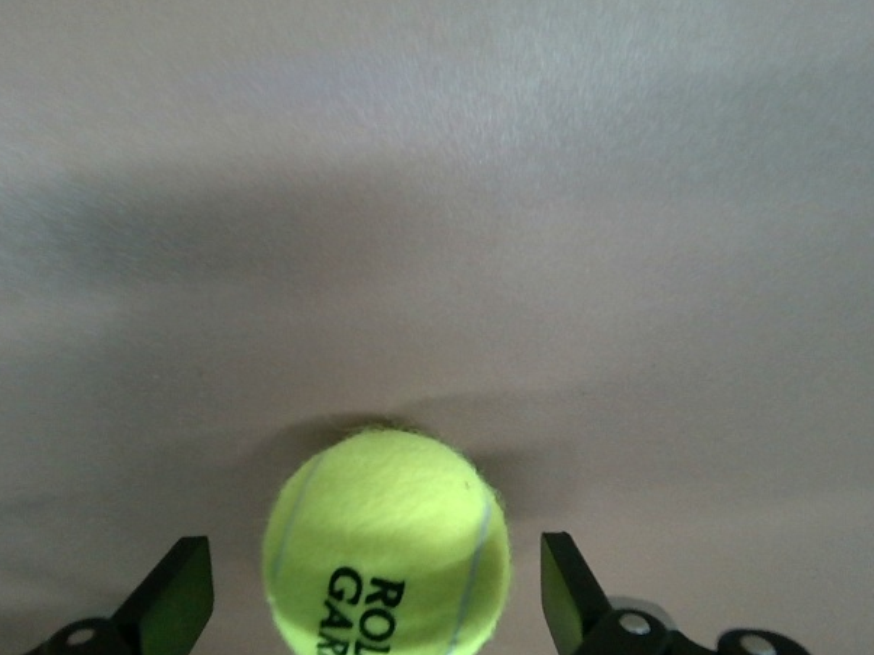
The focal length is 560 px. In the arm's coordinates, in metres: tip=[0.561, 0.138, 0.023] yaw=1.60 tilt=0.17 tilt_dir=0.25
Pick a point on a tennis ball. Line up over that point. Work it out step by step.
Tennis ball: at (386, 545)
Spot straight below the gripper: (376, 545)
Gap right in the image ≈ 0.004 m
Gap up in the image ≈ 0.020 m
Image right, in the arm's axes = (cos(yaw), sin(yaw)) = (cos(1.60), sin(1.60)) = (-0.029, 1.000)
Image up, in the arm's axes = (-sin(yaw), cos(yaw)) = (-1.000, -0.029)
Move = gap right · image right + gap up · image up = 0.004 · (-0.029, 1.000) + 0.020 · (-1.000, -0.029) = (-0.020, 0.003) m
Goal = tip + move = (0.561, 0.138) + (-0.020, 0.003) = (0.541, 0.141) m
Length of the move = √((-0.020)² + 0.003²) = 0.02022 m
Lined up to begin with (within 0.02 m)? 0.02022 ≥ 0.02, so no
